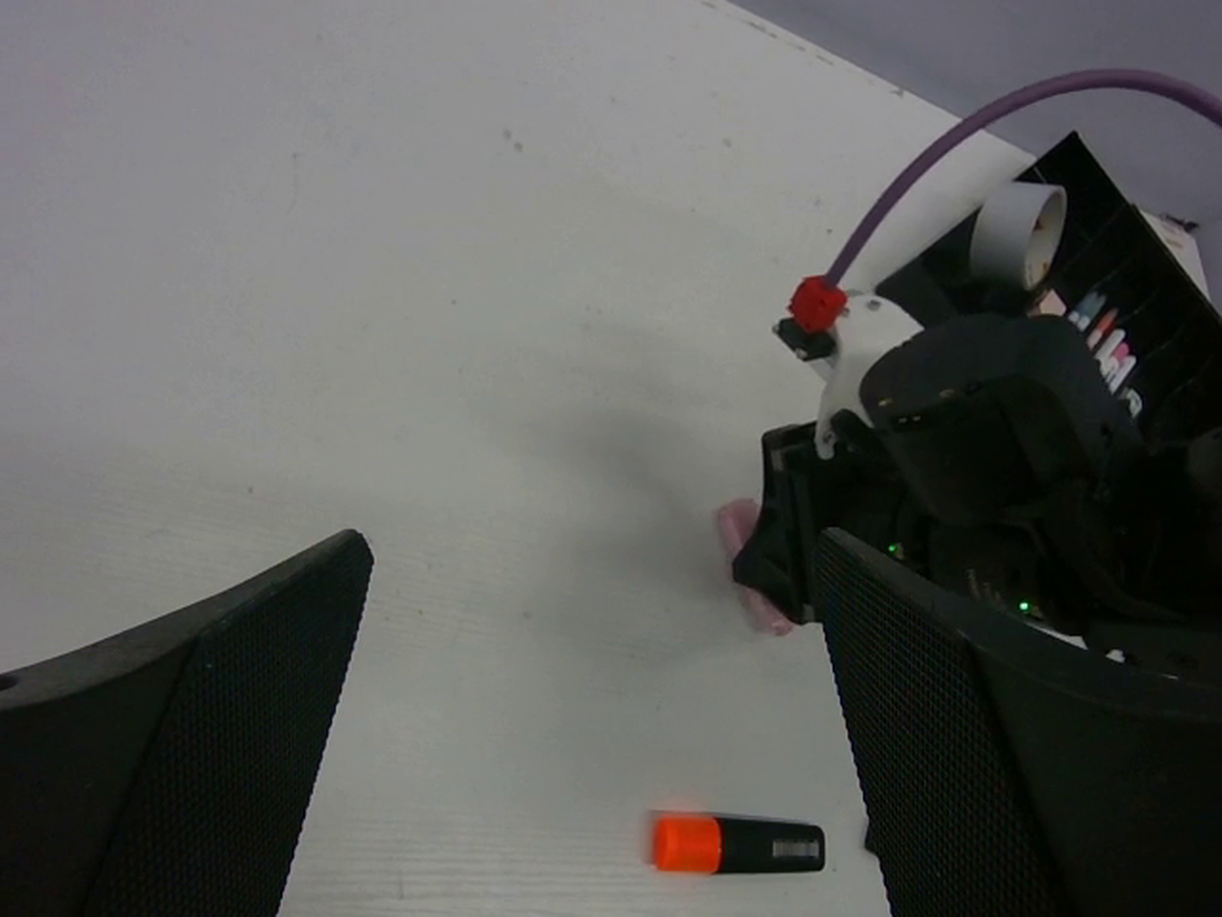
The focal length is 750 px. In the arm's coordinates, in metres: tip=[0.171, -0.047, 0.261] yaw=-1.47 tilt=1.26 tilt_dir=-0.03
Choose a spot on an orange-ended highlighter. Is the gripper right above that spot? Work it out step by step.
Orange-ended highlighter: pixel (690, 841)
Where the gripper would land: (405, 696)
Offset right in the image: about 0.148 m
Offset up in the image: about -0.068 m
Image right, in the arm's axes = (cos(yaw), sin(yaw)) = (cos(-1.47), sin(-1.47)) = (0.101, -0.995)
Image up, in the arm's axes = (-sin(yaw), cos(yaw)) = (0.995, 0.101)
Move = offset right * image right + offset up * image up = 0.148 * (0.101, -0.995) + (-0.068) * (0.995, 0.101) = (-0.053, -0.154) m
New position = tip + move = (0.171, -0.047) + (-0.053, -0.154) = (0.118, -0.201) m
Length of the move = sqrt((-0.053)^2 + (-0.154)^2) = 0.163 m
Lined up (within 0.02 m)? 0.163 >= 0.02, so no
